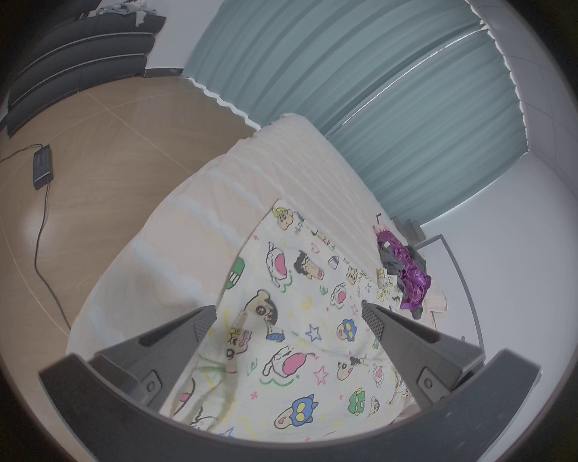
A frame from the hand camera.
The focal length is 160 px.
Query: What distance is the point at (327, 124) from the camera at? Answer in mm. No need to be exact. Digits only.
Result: 1224
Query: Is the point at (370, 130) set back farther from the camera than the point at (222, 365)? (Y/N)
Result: Y
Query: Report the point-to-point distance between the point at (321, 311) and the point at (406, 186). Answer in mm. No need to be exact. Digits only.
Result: 1893
